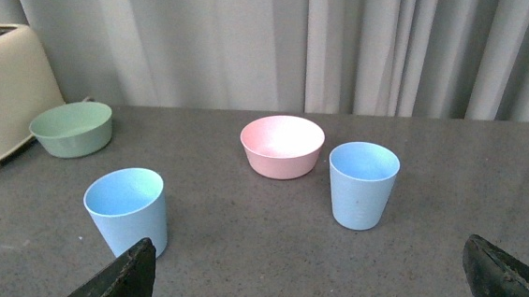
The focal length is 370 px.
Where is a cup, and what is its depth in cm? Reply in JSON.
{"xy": [363, 168], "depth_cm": 46.0}
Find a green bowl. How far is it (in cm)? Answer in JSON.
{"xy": [67, 121], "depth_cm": 63.9}
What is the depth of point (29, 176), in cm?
53.7
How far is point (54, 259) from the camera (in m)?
0.407
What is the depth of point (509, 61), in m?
0.608
